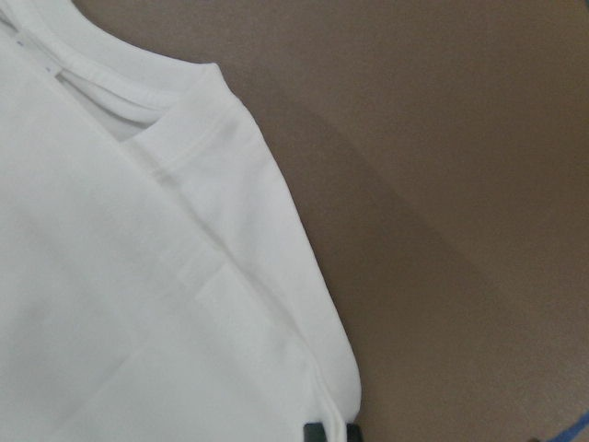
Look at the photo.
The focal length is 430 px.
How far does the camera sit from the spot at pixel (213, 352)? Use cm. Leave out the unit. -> 18.8
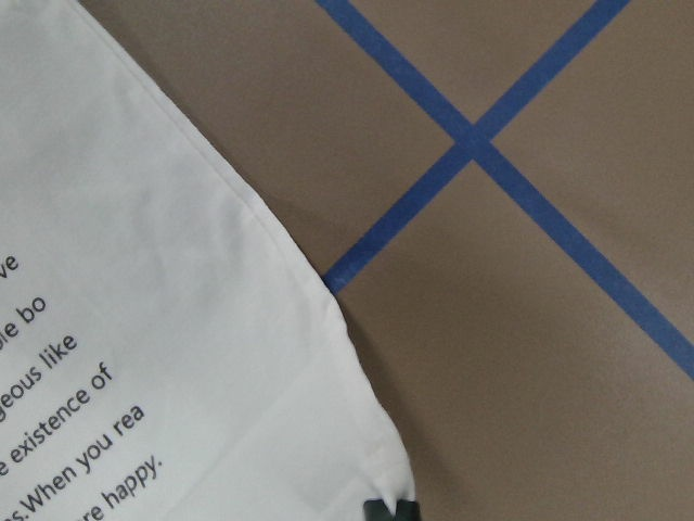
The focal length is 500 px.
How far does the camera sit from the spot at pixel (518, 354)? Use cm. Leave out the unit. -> 21.3
